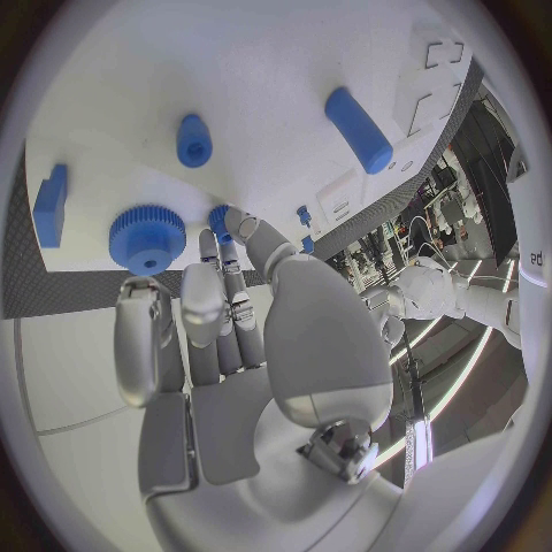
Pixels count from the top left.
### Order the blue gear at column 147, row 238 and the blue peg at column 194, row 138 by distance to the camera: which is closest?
The blue peg is in front.

